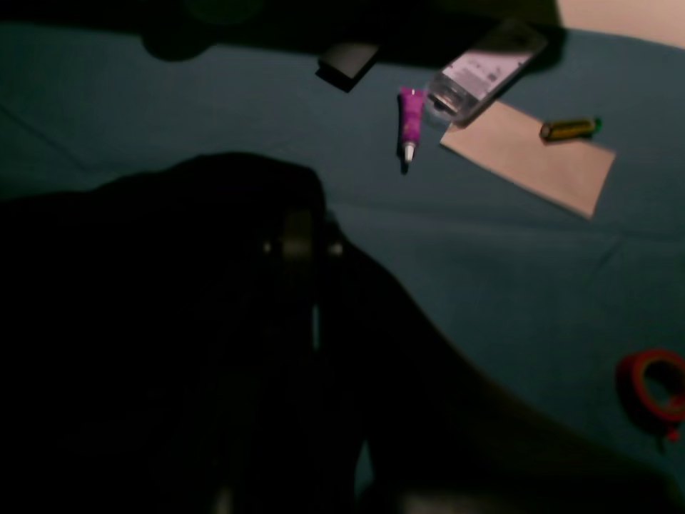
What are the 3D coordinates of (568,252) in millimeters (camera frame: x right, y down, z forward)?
(178, -4, 327)

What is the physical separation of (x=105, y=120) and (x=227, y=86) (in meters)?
0.106

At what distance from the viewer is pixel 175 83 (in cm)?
33.4

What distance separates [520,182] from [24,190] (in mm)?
398

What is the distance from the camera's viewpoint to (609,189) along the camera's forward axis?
0.358 meters

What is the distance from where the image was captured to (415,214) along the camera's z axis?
31.8 centimetres

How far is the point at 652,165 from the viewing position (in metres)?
0.376

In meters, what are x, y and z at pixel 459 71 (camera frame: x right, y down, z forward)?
(0.105, -0.168, 0.364)

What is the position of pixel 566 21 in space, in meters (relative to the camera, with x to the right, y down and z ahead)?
(0.237, -0.251, 0.436)

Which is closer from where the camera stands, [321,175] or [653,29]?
[321,175]

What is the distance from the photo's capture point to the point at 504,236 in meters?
0.323

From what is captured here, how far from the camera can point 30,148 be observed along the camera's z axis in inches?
11.46

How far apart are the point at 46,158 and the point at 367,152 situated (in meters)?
0.259

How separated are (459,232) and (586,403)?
14.6 cm

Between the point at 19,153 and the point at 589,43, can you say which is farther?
the point at 589,43

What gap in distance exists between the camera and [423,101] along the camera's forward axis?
1.174ft

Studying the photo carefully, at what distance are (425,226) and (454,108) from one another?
120mm

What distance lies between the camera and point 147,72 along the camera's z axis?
0.334m

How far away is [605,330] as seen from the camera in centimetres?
30.5

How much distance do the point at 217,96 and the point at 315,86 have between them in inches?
3.47

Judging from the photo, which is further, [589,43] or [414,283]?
[589,43]
